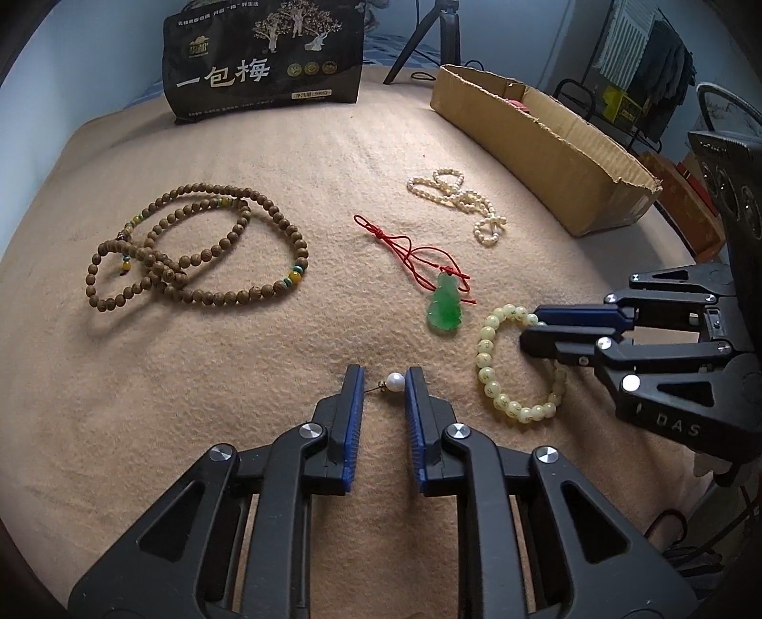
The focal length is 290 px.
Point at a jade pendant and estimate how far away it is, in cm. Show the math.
Location: (446, 305)
Opposite edges: (430, 303), (460, 303)
Span in pixels = 460 - 430 = 30 px
True span ≈ 1.5 cm
Distance from the camera = focal length × true span / span in pixels = 290 × 1.5 / 30 = 14.5 cm
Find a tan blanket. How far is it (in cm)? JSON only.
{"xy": [143, 405], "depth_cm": 9.5}
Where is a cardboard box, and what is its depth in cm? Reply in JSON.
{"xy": [548, 143], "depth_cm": 17.8}
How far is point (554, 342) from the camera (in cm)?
12.3
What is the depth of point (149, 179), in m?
0.18
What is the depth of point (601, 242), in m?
0.21
